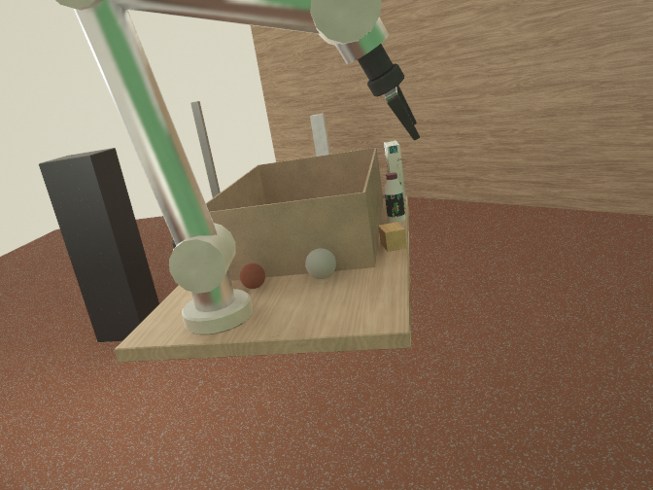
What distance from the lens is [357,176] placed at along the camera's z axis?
166.4 cm

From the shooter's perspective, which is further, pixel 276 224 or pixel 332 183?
pixel 332 183

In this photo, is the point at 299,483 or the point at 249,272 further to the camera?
the point at 299,483

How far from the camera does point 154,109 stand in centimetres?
83.9

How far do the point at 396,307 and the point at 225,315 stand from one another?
31.2 centimetres

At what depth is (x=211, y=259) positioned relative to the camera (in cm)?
89.3

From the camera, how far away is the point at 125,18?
0.807 meters

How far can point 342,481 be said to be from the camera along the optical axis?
5.880ft

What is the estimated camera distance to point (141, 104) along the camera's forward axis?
0.827m

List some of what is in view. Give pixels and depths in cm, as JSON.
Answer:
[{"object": "bottle", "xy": [394, 198], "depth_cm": 139.6}, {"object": "block", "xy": [393, 236], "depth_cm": 119.5}, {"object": "ball", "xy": [252, 275], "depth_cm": 108.1}]

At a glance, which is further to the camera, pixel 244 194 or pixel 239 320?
pixel 244 194

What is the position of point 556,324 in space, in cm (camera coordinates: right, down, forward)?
(113.3, 39.2, 257.9)

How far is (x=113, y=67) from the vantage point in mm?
806

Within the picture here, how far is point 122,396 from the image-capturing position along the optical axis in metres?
2.522

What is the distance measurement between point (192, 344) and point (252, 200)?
749 mm

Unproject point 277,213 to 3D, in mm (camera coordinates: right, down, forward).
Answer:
(-108, -69, 1112)

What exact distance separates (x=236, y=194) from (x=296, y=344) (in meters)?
0.688

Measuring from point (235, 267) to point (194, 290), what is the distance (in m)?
0.261
